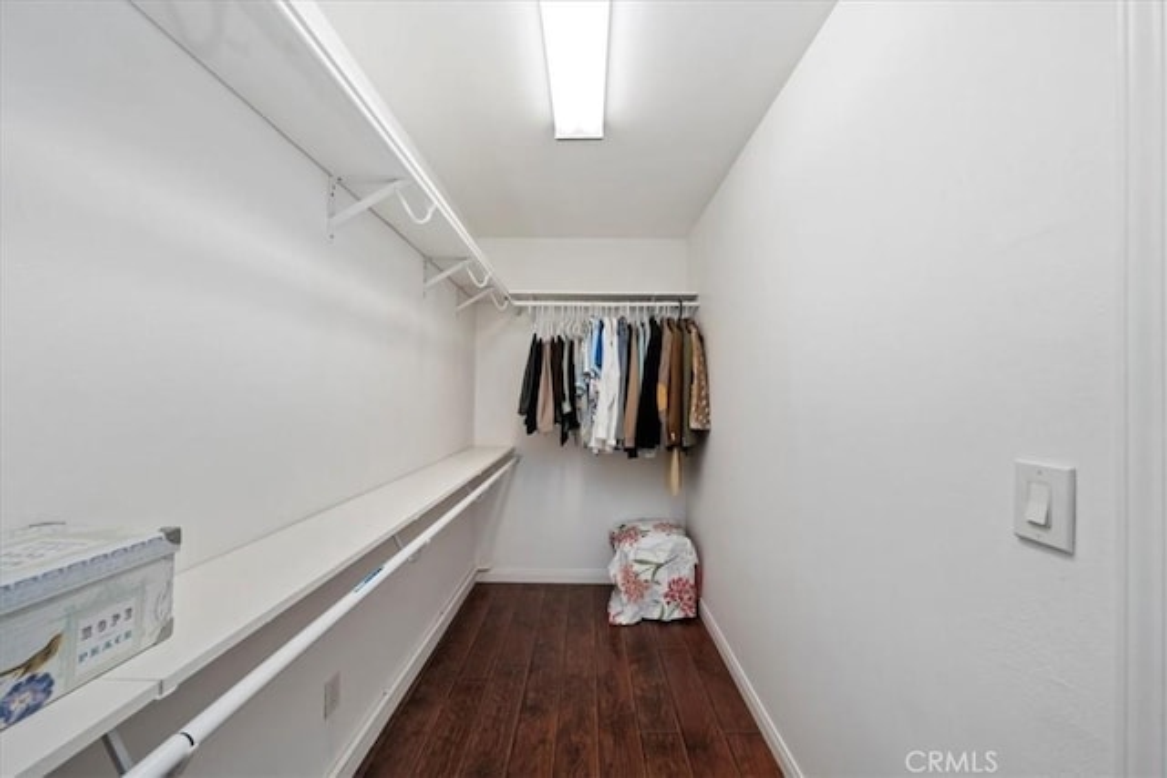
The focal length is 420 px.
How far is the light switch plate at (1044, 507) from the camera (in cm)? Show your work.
Edge pixels: (1047, 463), (1046, 548)
Real size ≈ 12.4 cm
Size in the image = √((1047 − 1046)² + (548 − 463)²) = 85 px
Distance from the camera = focal length × real size ÷ size in the image = 420 × 12.4 ÷ 85 = 61.3 cm
